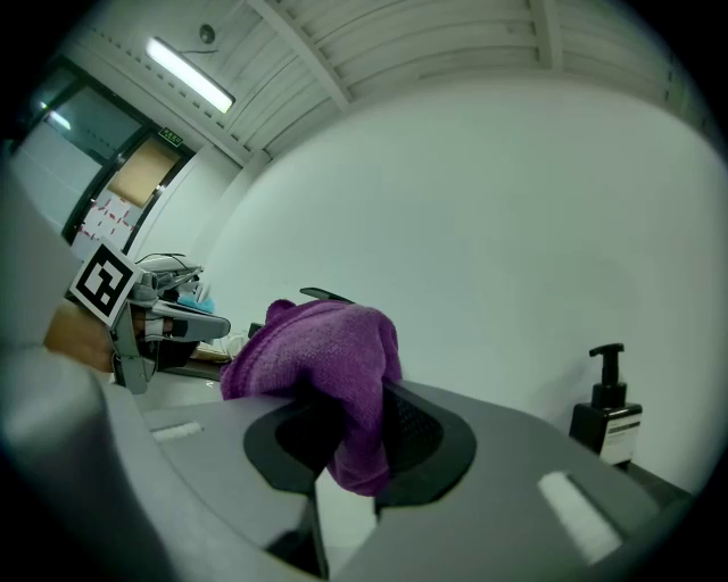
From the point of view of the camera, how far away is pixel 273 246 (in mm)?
578

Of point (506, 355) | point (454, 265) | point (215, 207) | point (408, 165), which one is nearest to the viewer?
point (506, 355)

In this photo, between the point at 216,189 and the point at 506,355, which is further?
the point at 216,189

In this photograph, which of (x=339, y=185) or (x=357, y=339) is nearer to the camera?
(x=357, y=339)

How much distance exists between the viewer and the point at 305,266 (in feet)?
1.41

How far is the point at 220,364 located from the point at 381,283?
416mm

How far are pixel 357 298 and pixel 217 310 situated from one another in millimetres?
802

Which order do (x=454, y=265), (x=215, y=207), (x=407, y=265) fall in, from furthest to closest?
(x=215, y=207)
(x=407, y=265)
(x=454, y=265)

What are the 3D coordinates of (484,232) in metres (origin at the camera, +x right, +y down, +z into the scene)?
(0.193, -0.094, 0.238)

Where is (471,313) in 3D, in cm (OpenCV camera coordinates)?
(14.8, 3.2, 21.6)

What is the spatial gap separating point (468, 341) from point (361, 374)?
19.5cm

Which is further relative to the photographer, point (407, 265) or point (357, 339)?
point (407, 265)

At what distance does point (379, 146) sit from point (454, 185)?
14.67 inches

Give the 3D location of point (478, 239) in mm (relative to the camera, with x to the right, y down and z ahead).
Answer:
(182, -82, 240)

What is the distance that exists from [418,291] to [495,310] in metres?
0.12

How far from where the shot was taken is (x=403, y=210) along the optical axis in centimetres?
33.3

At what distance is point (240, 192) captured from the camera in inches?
68.80

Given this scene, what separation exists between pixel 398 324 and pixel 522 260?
21.2 centimetres

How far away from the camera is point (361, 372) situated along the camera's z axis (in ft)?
0.25

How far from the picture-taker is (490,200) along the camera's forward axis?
0.24 m

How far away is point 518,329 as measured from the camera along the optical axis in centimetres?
17.8

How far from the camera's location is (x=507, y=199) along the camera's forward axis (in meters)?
0.23

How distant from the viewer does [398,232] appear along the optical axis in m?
0.32
